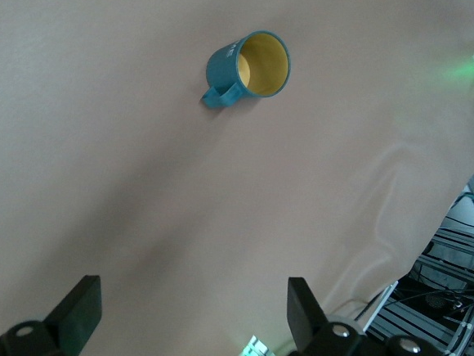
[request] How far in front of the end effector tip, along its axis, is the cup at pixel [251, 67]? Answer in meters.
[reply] ~0.313 meters
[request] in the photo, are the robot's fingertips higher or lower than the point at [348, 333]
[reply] Higher
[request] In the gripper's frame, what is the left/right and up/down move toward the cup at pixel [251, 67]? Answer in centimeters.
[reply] Right 6.2 centimeters / up 17.5 centimeters
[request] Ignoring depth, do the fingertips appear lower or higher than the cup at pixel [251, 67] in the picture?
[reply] Lower
